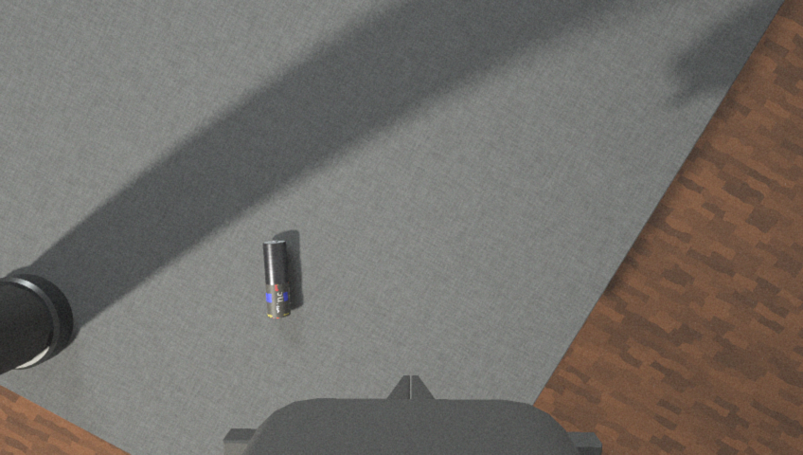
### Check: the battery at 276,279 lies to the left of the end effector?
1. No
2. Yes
2.

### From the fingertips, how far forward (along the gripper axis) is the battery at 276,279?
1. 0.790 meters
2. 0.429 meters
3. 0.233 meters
3.

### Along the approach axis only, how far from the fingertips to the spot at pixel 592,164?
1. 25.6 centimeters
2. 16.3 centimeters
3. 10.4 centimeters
1.

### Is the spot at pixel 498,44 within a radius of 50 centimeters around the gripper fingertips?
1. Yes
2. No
1.

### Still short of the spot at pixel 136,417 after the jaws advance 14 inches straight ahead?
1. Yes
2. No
2.

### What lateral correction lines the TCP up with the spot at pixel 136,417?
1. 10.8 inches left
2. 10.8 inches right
1.

